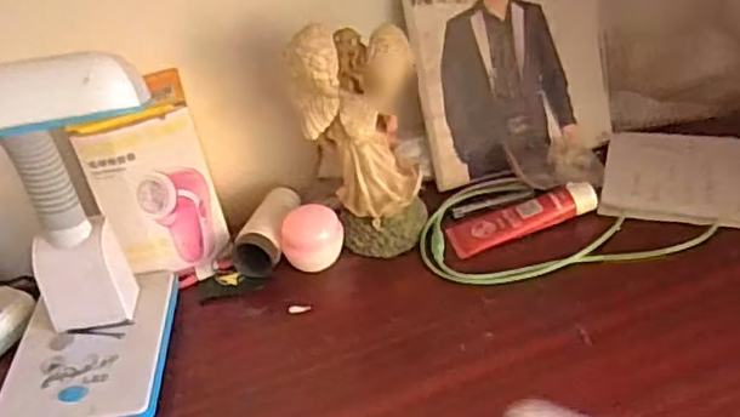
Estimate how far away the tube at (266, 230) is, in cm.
71.1
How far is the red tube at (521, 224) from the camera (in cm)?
68.9
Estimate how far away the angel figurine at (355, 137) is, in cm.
65.8
